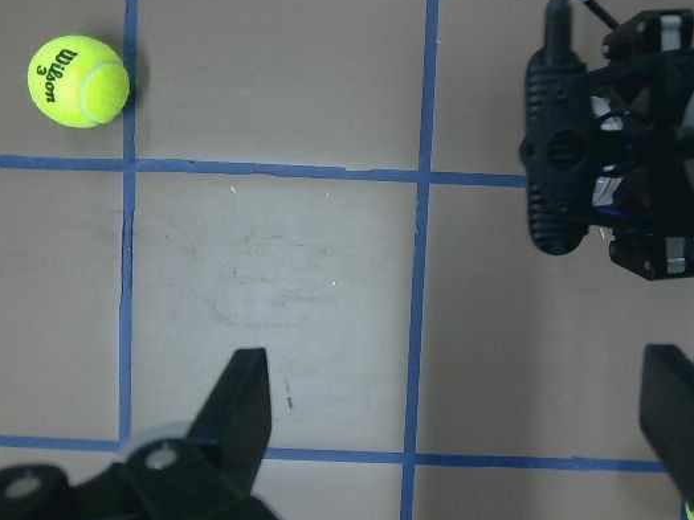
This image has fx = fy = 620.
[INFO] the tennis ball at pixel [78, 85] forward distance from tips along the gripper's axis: 29.5 centimetres
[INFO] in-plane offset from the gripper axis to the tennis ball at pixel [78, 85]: left: 25.4 centimetres, then up: 6.9 centimetres
